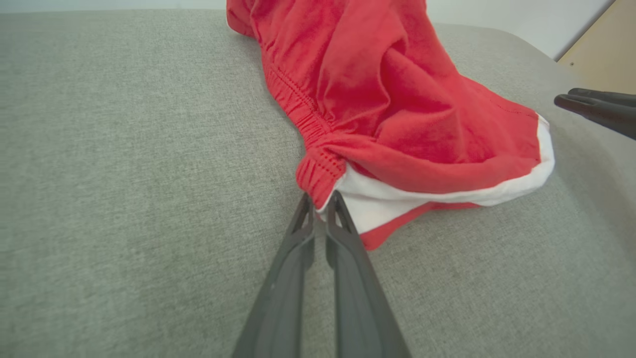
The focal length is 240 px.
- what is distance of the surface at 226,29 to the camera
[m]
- 0.219 m
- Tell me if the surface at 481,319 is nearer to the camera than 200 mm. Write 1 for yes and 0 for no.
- 1
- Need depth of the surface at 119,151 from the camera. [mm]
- 125 mm
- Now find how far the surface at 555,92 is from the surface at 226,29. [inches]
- 16.4 in
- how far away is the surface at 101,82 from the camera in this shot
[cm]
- 15.0 cm
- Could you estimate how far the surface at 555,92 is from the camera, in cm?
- 31.1 cm
